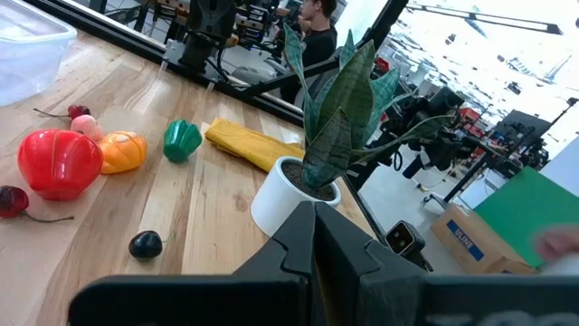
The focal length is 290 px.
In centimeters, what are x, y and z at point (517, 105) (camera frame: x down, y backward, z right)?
(-78.7, -381.4, 298.2)

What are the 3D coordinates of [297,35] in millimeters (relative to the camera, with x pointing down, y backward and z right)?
(-140, -316, 6)

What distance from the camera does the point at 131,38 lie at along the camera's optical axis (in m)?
0.654

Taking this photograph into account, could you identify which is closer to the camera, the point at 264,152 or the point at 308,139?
the point at 308,139

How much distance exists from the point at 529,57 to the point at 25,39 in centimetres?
506.4

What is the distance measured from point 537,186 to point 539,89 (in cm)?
148.9

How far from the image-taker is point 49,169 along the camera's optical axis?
229 mm

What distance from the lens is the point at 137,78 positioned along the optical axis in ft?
1.739

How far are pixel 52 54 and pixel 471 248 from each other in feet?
11.112

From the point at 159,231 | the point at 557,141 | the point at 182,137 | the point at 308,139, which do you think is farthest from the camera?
the point at 557,141

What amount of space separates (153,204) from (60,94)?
0.695 ft

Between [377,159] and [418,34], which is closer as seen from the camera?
[377,159]

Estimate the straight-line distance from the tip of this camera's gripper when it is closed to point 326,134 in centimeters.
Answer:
19.3

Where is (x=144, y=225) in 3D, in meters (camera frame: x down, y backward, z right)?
(0.056, -0.274, -0.138)

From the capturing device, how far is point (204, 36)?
0.580 metres

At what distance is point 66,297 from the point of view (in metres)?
0.193

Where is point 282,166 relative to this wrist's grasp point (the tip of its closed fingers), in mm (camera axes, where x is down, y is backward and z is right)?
(-18, -257, -21)

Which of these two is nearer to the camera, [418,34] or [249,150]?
[249,150]

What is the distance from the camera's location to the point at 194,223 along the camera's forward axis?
1.012 ft

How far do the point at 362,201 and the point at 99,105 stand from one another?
473mm

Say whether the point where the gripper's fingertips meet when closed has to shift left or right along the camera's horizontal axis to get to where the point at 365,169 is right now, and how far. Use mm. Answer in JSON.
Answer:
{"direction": "right", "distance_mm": 218}

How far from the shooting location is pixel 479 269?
8.943 feet

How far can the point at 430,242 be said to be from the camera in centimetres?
299.9

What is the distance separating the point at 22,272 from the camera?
0.192 meters

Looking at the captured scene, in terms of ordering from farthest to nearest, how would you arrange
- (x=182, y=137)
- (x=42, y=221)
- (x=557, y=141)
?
(x=557, y=141) > (x=182, y=137) > (x=42, y=221)

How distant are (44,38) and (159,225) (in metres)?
0.224

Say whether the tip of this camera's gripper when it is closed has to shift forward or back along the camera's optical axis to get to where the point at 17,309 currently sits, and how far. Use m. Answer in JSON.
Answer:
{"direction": "forward", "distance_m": 0.066}
